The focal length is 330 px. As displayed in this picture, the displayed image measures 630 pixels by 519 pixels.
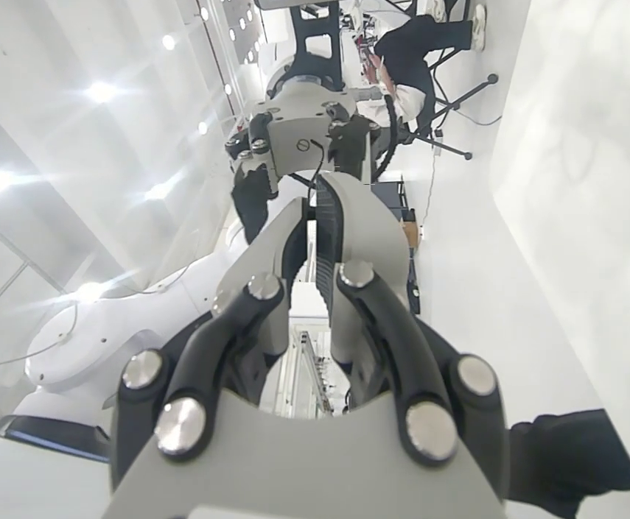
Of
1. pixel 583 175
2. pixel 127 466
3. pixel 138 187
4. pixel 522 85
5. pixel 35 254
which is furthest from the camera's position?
pixel 138 187

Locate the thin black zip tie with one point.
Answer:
[317,174]

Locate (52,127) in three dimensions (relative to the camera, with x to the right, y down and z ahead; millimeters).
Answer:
(-2928, -1481, 3379)

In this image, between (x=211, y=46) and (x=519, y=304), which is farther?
(x=211, y=46)

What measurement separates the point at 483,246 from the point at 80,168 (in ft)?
14.14

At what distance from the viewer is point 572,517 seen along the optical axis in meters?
0.80

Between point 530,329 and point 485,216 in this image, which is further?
point 485,216

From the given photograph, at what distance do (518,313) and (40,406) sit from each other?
2062 millimetres

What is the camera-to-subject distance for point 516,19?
156.7cm

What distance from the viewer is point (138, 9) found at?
4043 mm

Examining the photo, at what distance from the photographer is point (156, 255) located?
15.695ft

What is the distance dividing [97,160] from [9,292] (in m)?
1.75

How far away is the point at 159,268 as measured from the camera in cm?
482.5

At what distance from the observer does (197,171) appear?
546.5cm

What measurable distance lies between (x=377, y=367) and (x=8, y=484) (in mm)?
407

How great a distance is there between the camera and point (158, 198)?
4.75 metres

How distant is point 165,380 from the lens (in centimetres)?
7.1

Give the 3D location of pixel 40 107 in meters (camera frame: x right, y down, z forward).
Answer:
(-2.988, -1.655, 3.247)
